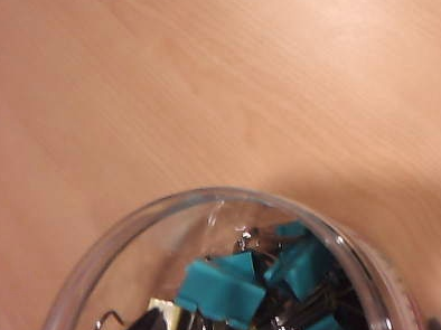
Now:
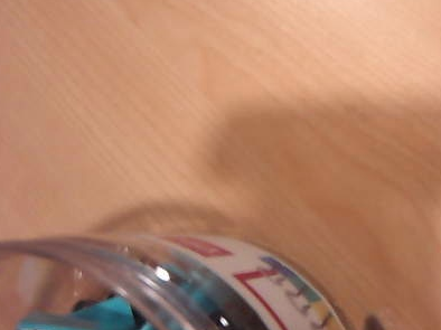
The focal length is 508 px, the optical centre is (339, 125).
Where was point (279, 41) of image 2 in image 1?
[302, 105]
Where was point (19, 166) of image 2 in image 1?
[107, 200]
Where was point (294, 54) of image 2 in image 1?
[313, 114]
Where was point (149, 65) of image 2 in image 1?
[207, 124]
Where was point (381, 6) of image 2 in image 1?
[374, 80]
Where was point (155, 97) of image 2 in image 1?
[211, 147]
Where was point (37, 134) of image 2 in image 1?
[121, 176]
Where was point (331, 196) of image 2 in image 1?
[341, 214]
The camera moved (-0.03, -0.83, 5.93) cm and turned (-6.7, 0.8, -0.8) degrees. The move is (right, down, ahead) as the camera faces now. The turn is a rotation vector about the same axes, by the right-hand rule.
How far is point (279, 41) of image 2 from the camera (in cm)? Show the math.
Match in image 1: (302, 105)
Lens distortion: small
Without the rotation = (302, 105) rotated by (6.7, -0.8, 0.8) degrees = (295, 44)
Shift in x = 295 − 279 = 16 px
Pixels from centre = 295 − 339 = -44 px
Depth = (focal length × move right − pixels from centre × move ahead) / shift = (508 × (-0.03) − (-44) × 5.93) / 16 = (-15.24 − (-260.92)) / 16 = 245.68 / 16 = 15.4 cm
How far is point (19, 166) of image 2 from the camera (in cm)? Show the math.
Match in image 1: (107, 200)
Lens distortion: small
Without the rotation = (107, 200) rotated by (6.7, -0.8, 0.8) degrees = (100, 137)
Shift in x = 100 − 19 = 81 px
Pixels from centre = 100 − 339 = -239 px
Depth = (focal length × move right − pixels from centre × move ahead) / shift = (508 × (-0.03) − (-239) × 5.93) / 81 = (-15.24 − (-1417.27)) / 81 = 1402.03 / 81 = 17.3 cm
